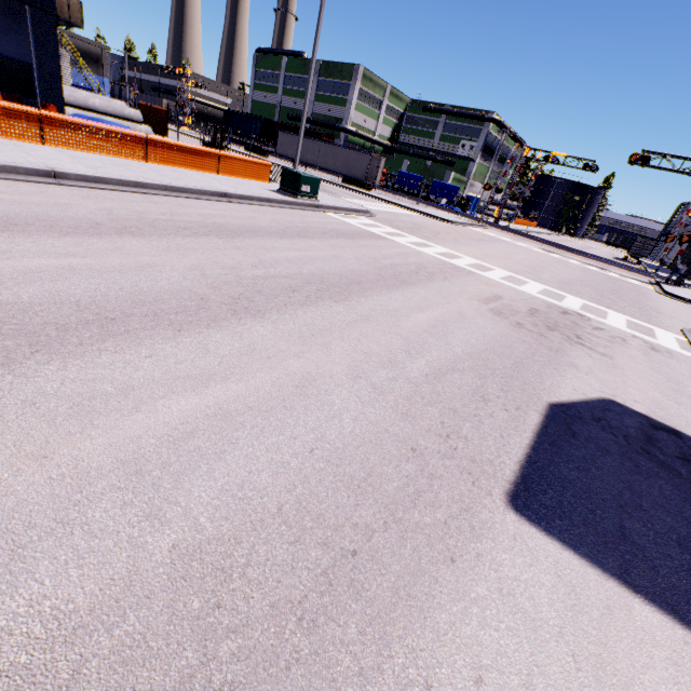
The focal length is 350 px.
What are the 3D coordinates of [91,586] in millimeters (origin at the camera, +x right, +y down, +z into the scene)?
(-1362, 1293, 1851)

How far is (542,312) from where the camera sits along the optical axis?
388 inches

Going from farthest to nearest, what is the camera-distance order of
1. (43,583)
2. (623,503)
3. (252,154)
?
(252,154) → (623,503) → (43,583)

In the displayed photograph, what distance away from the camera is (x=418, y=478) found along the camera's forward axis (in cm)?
312

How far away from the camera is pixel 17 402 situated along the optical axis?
2758mm

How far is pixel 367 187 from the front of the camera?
125 ft

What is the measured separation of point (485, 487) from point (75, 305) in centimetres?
502

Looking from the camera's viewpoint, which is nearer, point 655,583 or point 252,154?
point 655,583

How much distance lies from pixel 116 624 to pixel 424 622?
1.70 meters

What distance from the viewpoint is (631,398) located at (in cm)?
596

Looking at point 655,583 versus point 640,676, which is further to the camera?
point 655,583

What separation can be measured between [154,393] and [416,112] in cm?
7520

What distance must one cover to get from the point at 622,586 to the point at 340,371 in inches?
125

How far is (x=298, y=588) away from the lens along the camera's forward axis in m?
2.09

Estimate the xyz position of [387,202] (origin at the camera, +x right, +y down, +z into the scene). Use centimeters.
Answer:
(385, -1325, 3200)

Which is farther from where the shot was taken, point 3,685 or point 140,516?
point 140,516

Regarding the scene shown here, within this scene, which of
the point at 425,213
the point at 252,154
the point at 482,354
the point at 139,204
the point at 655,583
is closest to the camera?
the point at 655,583

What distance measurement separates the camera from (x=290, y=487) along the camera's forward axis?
106 inches

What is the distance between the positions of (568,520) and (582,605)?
2.60 feet

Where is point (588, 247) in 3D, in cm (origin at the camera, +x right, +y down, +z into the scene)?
(4270, -1714, 6059)

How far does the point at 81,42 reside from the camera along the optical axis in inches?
2736

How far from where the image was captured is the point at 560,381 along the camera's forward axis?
5.86 m

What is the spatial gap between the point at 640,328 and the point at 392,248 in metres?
8.60
